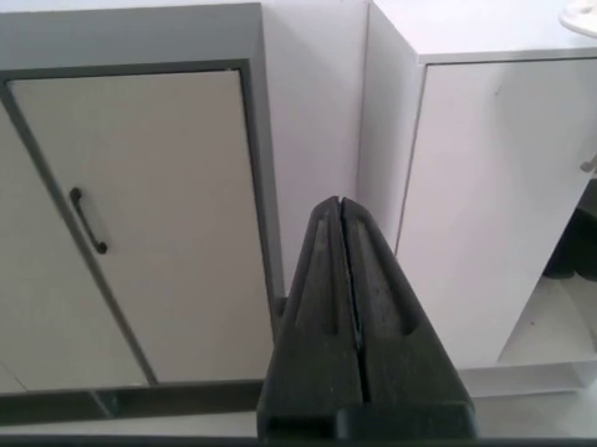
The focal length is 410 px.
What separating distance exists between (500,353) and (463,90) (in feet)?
1.387

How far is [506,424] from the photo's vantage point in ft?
2.126

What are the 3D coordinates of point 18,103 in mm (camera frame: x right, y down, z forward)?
(-222, -95, 328)

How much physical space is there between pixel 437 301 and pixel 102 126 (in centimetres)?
41.5

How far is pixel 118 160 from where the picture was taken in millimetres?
365

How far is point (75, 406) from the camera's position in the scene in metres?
0.660

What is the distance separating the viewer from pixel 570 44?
0.328 metres

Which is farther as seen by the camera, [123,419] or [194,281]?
[123,419]

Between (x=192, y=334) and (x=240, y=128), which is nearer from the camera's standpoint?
(x=240, y=128)

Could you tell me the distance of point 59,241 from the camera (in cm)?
41.9

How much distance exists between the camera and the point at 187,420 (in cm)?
66.6

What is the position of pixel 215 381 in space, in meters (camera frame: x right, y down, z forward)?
(-0.122, 0.234, 0.602)

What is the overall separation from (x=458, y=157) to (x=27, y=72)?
1.195ft

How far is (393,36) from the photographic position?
0.379 m

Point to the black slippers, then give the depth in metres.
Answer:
[583,243], 0.558 metres

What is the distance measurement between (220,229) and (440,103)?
0.786 feet

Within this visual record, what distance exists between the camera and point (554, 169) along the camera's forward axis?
389mm
